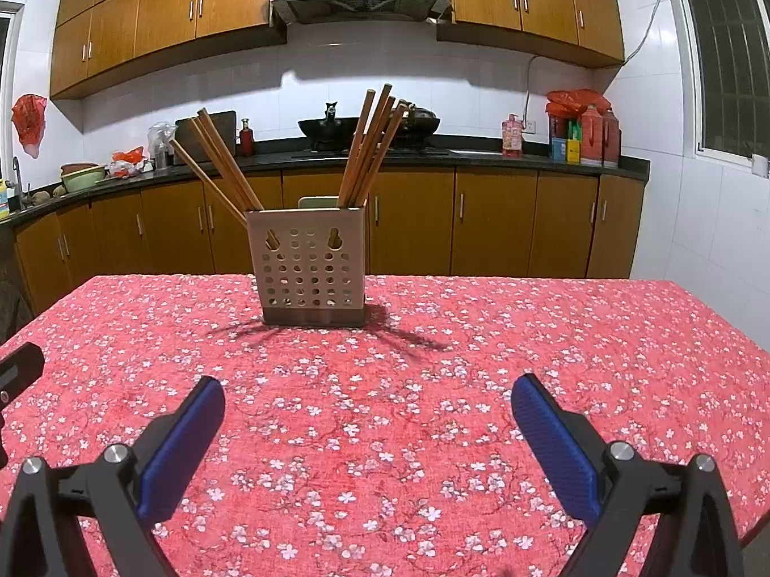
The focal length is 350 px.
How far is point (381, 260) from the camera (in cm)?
159.4
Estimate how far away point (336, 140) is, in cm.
158.7
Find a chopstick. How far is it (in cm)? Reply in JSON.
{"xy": [343, 198], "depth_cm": 34.6}
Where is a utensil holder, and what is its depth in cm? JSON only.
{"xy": [312, 278], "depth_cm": 39.2}
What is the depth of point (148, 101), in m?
1.73
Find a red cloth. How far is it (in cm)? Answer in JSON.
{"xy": [369, 487], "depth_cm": 21.0}
